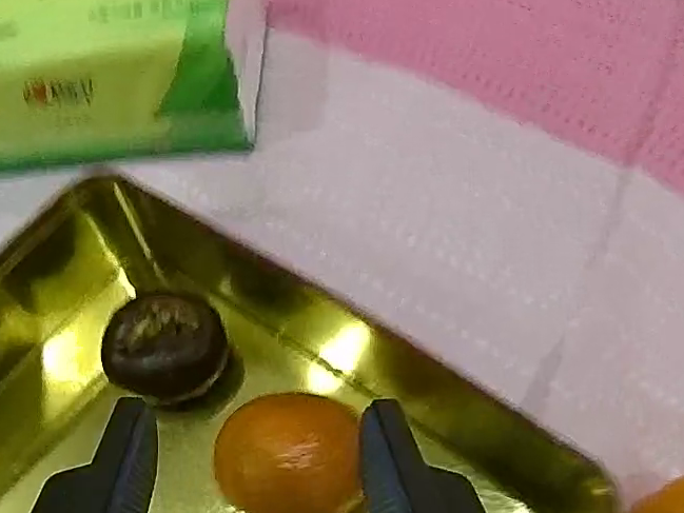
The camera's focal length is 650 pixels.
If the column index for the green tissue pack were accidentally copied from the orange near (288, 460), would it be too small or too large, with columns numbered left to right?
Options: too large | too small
too large
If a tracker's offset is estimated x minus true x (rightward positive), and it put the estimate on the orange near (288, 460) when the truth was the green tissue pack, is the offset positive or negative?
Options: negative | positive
positive
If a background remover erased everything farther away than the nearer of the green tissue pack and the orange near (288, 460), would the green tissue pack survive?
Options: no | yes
no
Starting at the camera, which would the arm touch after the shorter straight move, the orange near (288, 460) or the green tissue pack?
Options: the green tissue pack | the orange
the orange
